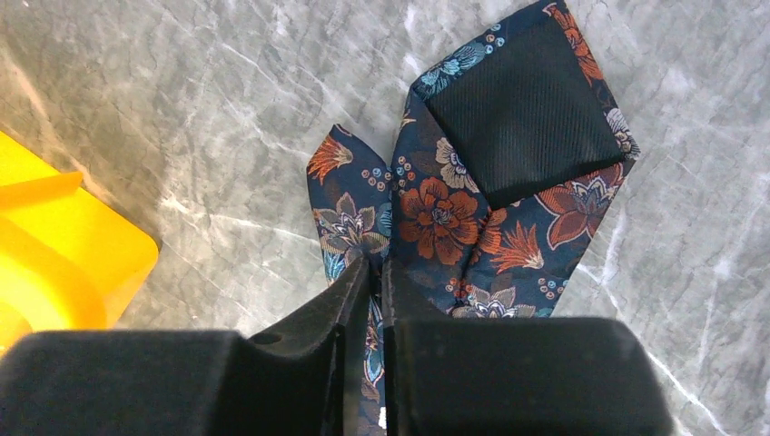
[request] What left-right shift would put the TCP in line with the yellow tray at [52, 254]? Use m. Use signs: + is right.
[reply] -0.083
